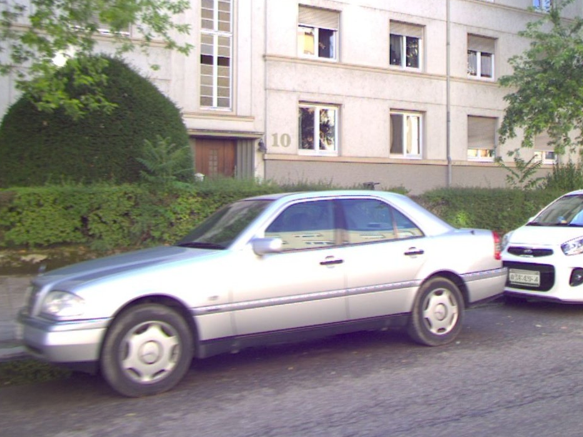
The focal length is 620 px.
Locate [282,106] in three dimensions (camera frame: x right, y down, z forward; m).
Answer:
(-0.28, -3.42, 19.34)

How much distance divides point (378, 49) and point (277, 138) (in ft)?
16.3

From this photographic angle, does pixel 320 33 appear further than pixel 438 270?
Yes

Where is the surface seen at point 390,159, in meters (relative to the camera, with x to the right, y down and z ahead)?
(3.50, -1.99, 21.29)

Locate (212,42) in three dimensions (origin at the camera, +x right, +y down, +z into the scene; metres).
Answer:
(-2.40, -5.21, 18.73)

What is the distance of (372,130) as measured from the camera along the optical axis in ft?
68.5

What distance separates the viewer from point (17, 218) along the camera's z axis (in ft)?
31.9

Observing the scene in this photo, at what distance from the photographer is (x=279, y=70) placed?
757 inches

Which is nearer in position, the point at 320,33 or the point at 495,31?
the point at 320,33

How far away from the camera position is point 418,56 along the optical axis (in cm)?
2186

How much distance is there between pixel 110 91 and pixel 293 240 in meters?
7.48

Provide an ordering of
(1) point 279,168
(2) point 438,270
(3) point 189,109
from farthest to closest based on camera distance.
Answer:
1. (1) point 279,168
2. (3) point 189,109
3. (2) point 438,270

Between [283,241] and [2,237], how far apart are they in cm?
668

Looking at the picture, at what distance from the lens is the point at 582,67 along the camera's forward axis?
44.2 feet

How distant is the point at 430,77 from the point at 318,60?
4.59 m

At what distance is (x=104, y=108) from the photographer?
11.2m

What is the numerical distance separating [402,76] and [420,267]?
1678 cm

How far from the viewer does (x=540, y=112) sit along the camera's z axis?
1365 centimetres

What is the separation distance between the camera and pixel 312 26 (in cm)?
1993

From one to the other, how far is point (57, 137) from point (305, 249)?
7.31 meters

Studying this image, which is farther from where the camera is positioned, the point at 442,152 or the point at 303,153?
the point at 442,152

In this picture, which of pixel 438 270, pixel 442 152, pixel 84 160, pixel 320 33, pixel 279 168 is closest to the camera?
pixel 438 270

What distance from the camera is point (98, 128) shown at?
36.2 feet
